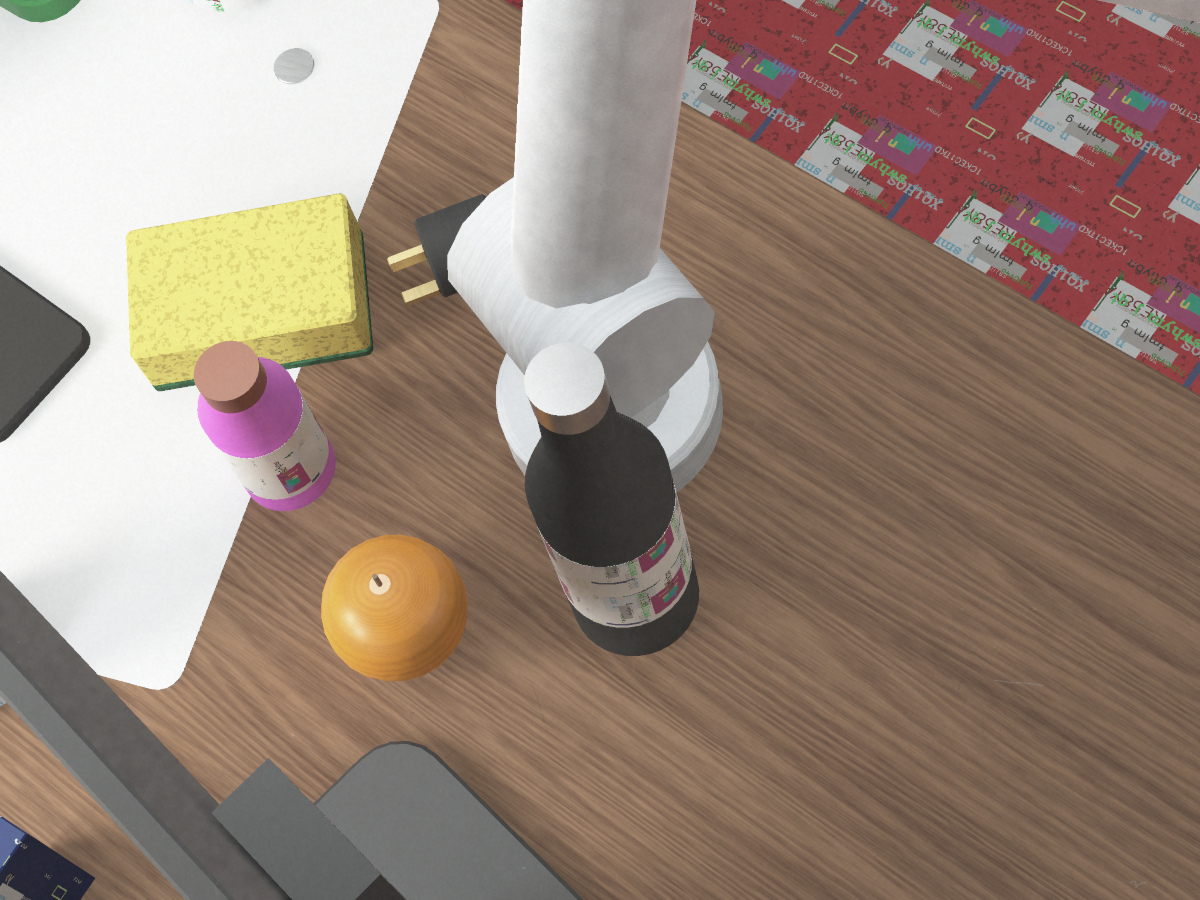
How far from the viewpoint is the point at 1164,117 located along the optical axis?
206.9 centimetres

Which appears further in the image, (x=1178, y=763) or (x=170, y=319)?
(x=170, y=319)

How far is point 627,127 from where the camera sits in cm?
78.6

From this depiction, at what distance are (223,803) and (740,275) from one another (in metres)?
0.464

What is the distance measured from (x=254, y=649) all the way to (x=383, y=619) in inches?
3.81

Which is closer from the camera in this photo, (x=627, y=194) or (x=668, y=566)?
(x=627, y=194)

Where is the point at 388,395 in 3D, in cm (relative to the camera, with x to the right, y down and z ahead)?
(-10.5, -2.7, 105.6)

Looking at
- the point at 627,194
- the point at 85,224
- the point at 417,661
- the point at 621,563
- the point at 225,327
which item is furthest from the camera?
the point at 85,224

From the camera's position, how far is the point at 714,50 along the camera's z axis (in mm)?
2168

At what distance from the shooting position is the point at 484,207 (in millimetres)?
905

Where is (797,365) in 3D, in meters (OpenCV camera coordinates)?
(0.096, -0.041, 1.033)

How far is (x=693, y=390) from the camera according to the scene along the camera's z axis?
99.6 cm

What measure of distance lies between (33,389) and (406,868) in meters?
0.321

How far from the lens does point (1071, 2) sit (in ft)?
7.010

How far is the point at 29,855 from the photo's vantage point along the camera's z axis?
90.7 cm

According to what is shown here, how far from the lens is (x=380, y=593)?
94.5cm

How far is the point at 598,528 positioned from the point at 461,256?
143 millimetres
